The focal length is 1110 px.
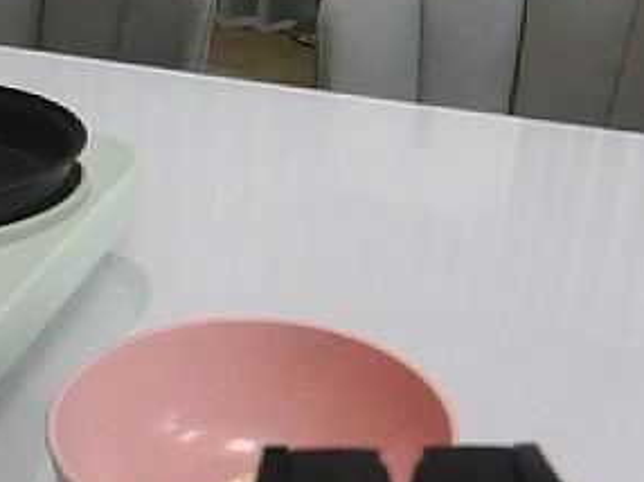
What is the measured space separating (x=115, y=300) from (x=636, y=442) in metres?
0.26

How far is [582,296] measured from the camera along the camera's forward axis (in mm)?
608

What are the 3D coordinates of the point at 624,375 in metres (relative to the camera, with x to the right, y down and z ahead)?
(0.147, 0.065, 0.533)

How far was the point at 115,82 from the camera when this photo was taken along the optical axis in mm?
886

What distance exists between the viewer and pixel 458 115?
89.4 centimetres

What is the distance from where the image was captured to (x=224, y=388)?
417mm

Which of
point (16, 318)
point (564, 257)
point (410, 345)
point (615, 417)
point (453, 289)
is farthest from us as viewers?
point (564, 257)

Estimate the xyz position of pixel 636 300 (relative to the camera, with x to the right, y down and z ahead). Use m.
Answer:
(0.174, 0.033, 0.608)

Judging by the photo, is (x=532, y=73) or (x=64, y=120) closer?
(x=64, y=120)

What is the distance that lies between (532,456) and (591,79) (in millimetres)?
1246

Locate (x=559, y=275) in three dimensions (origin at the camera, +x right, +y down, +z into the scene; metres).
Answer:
(0.136, 0.020, 0.630)

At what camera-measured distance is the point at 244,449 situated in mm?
414

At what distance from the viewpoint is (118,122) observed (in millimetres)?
797

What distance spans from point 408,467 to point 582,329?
0.21m

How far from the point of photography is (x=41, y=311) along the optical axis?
0.46m

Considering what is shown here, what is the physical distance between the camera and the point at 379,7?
50.01 inches

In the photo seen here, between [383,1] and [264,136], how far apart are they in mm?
526

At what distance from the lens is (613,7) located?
1.28 metres

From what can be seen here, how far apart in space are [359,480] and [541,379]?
43.3 cm

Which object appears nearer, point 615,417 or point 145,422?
point 145,422

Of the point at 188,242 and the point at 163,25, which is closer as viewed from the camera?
the point at 188,242

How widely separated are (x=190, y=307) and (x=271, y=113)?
324mm

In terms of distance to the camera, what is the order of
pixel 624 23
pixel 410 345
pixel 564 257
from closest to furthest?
pixel 410 345 → pixel 564 257 → pixel 624 23
